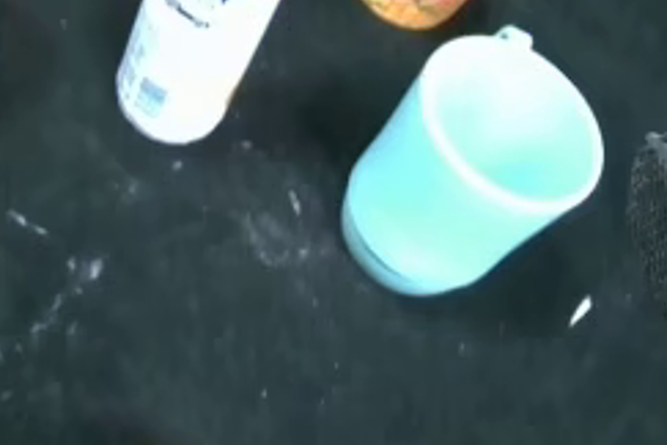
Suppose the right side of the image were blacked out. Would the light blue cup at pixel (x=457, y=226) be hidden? yes
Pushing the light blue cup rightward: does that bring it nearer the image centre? no
